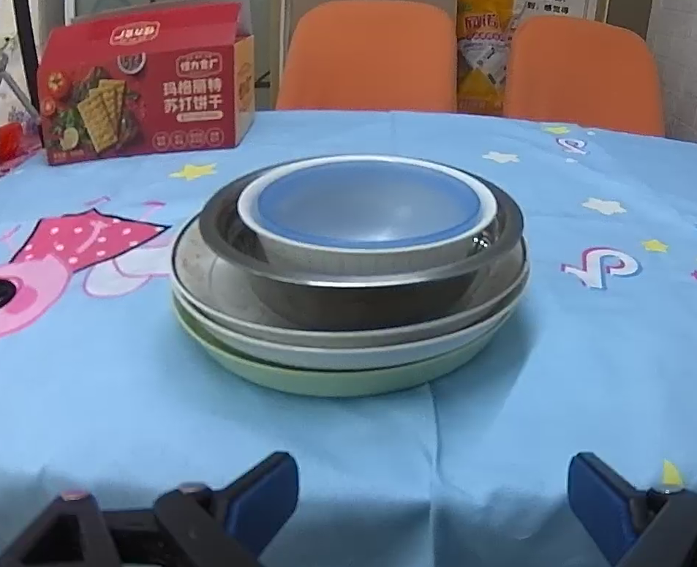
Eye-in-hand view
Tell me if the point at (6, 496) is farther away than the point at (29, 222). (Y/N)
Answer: N.
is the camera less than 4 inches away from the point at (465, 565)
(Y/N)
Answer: N.
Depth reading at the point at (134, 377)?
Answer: About 9.3 inches.
